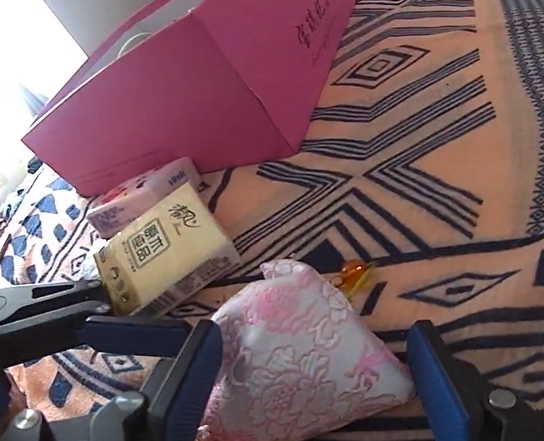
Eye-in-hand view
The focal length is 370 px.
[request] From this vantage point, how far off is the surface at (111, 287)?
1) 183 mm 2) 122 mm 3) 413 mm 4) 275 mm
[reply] 1
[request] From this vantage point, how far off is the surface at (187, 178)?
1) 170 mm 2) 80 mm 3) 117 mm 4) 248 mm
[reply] 4
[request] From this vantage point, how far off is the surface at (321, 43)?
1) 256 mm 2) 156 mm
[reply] 1
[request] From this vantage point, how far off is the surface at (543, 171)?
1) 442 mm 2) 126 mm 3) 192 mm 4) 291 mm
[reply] 2
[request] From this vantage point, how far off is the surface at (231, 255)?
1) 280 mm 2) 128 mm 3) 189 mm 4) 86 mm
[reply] 3
